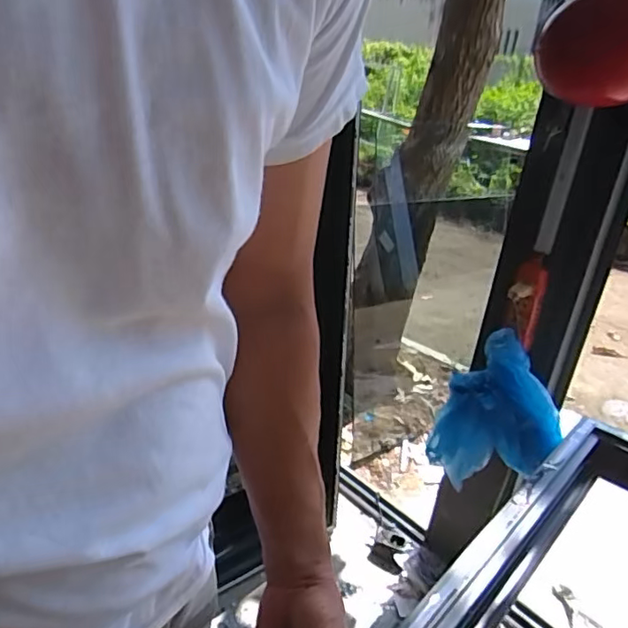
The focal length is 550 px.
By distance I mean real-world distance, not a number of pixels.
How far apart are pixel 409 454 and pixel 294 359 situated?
5.677 ft

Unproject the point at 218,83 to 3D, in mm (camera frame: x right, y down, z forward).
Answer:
(-36, -86, 203)

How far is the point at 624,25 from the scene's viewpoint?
934mm

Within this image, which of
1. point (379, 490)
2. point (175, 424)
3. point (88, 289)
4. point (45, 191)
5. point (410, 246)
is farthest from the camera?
point (410, 246)

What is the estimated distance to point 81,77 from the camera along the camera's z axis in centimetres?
17.6

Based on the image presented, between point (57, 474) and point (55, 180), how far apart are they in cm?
13.6

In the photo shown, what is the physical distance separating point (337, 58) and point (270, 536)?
0.355 meters

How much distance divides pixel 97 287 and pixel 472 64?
2.080 meters

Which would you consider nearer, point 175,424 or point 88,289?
point 88,289

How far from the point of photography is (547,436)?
3.521ft

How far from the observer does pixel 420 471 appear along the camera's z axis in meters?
1.970

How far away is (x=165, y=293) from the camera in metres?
0.236

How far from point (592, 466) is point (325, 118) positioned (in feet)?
2.110

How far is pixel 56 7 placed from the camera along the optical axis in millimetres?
164

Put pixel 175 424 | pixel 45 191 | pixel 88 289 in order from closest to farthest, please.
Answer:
pixel 45 191 < pixel 88 289 < pixel 175 424

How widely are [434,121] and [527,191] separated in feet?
3.454

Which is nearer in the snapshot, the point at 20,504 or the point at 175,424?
the point at 20,504

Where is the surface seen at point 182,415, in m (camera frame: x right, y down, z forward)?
(-0.071, 0.055, 0.294)

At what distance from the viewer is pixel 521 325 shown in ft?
3.796

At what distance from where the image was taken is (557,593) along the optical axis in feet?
5.045

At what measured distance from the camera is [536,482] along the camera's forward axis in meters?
0.646

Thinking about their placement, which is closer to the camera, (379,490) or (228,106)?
(228,106)

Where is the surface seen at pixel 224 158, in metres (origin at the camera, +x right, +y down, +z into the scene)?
(-0.036, -0.062, 0.220)
